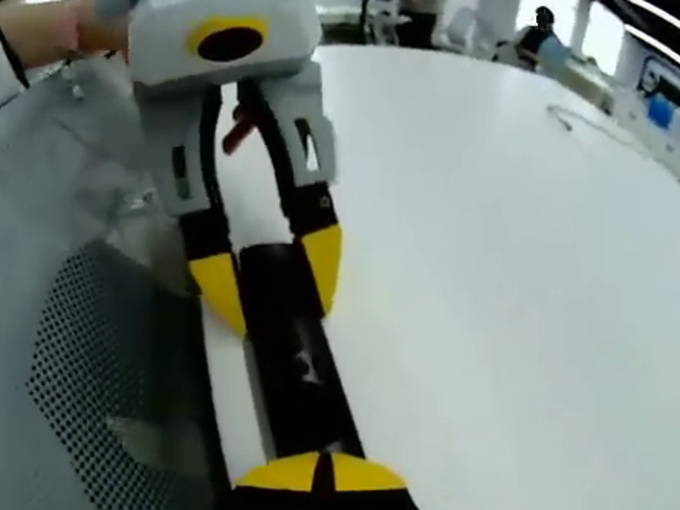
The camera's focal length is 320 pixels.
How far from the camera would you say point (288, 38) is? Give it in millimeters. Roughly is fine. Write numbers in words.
one hundred two millimetres
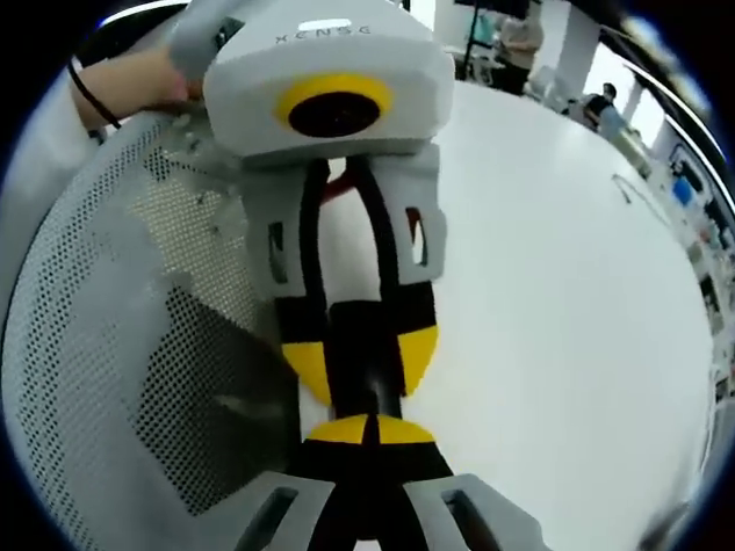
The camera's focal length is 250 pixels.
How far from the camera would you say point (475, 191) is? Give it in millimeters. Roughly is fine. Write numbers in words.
two hundred thirty-three millimetres
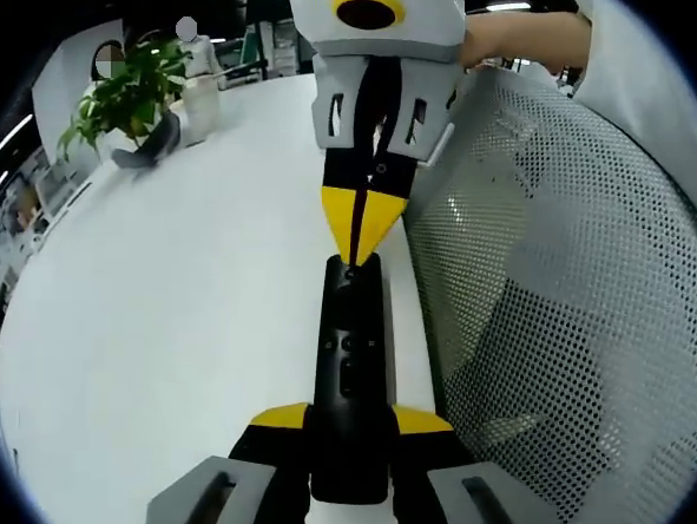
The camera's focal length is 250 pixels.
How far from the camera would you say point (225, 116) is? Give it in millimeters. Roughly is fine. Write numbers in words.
five hundred thirty-nine millimetres
